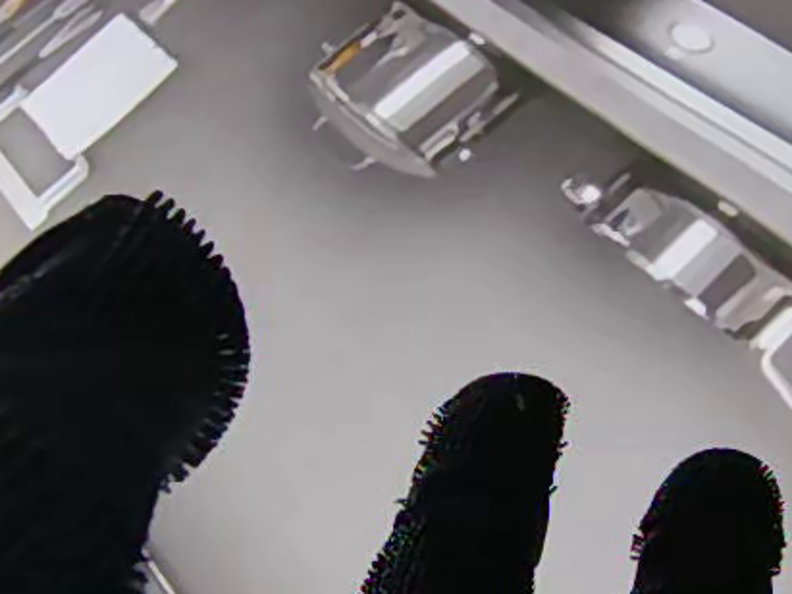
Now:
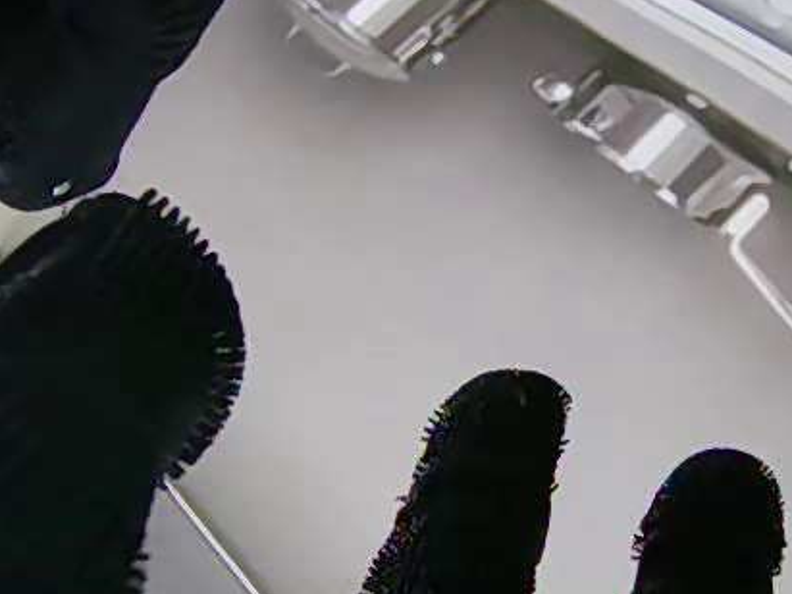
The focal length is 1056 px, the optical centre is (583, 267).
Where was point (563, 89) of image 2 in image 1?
[591, 191]
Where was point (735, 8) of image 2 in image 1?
[768, 116]
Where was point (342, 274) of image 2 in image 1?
[358, 374]
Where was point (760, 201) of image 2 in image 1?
out of view
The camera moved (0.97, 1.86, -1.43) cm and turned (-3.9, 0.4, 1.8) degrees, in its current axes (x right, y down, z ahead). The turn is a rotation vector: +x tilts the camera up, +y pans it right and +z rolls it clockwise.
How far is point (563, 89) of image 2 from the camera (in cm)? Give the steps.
Same point in image 1: (591, 191)
Lens distortion: small
Without the rotation = (591, 191) rotated by (3.9, -0.4, -1.8) degrees = (580, 118)
Parallax in y = 118 − 89 = 29 px
Pixels from centre = 118 − 267 = -149 px
Depth = (focal length × move down − pixels from centre × move ahead) ÷ parallax = (1056 × 1.86 − (-149) × (-1.43)) ÷ 29 = (1964.16 − 213.07) ÷ 29 = 1751.09 ÷ 29 = 60.4 cm
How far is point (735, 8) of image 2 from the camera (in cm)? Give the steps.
Same point in image 1: (768, 116)
Lens distortion: small
Without the rotation = (768, 116) rotated by (3.9, -0.4, -1.8) degrees = (757, 36)
Parallax in y = 36 − 8 = 28 px
Pixels from centre = 36 − 267 = -231 px
Depth = (focal length × move down − pixels from centre × move ahead) ÷ parallax = (1056 × 1.86 − (-231) × (-1.43)) ÷ 28 = (1964.16 − 330.33) ÷ 28 = 1633.83 ÷ 28 = 58.4 cm
